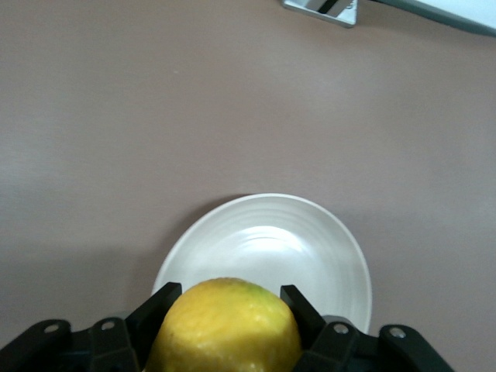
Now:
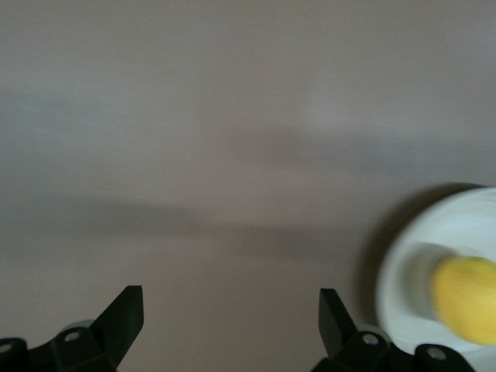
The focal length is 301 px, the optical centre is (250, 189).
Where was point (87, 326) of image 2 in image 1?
on the gripper
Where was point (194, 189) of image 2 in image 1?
out of view
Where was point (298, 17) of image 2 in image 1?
[40, 14]
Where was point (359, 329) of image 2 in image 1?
on the gripper
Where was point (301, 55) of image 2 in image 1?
[45, 53]
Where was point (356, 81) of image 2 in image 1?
[114, 84]
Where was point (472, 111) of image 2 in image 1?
[245, 119]
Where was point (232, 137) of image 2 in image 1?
out of view
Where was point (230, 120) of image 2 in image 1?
out of view
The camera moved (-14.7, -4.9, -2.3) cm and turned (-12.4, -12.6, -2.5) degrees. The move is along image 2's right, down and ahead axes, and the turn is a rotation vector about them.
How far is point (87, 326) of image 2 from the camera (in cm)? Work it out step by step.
Match in image 1: it moves with the camera, so can't triangulate
Depth by eye ≈ 11.6 cm
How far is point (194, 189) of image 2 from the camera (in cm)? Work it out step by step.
Match in image 1: out of view, so can't triangulate
Depth by eye ≈ 27.0 cm
